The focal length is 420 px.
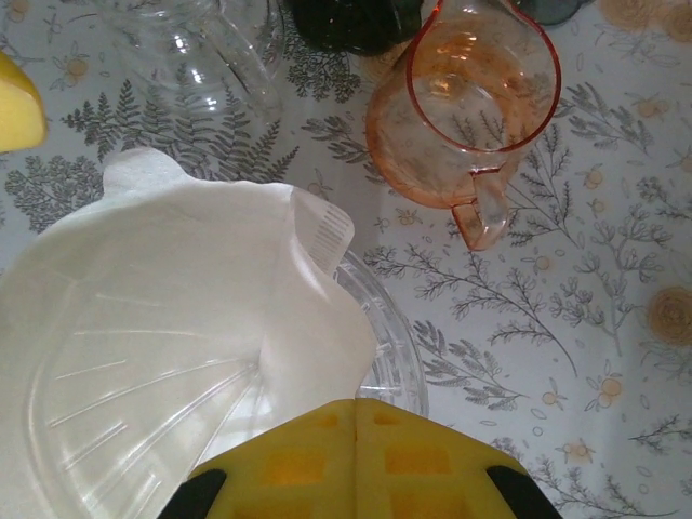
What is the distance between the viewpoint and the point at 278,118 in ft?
0.929

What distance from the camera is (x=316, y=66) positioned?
0.285 m

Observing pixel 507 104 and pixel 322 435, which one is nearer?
pixel 322 435

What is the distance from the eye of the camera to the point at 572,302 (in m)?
0.281

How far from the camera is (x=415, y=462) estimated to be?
7.1 cm

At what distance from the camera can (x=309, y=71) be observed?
0.935 feet

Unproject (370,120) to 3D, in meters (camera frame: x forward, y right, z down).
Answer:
(0.279, 0.014, -0.092)

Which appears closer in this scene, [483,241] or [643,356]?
[483,241]

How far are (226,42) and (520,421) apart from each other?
0.282 m

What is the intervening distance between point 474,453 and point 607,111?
0.989 ft

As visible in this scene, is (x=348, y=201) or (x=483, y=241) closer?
(x=483, y=241)

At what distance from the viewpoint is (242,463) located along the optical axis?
65 millimetres

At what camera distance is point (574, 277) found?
11.08 inches

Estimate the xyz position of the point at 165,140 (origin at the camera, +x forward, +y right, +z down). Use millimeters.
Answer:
(281, -123, -80)

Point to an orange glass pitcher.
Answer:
(465, 108)

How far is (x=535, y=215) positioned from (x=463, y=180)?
9.0cm

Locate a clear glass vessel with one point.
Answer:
[205,54]

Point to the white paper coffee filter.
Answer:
(162,281)

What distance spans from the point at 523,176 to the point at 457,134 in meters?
0.053

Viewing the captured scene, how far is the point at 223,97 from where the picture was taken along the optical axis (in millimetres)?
283

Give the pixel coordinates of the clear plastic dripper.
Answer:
(395,335)
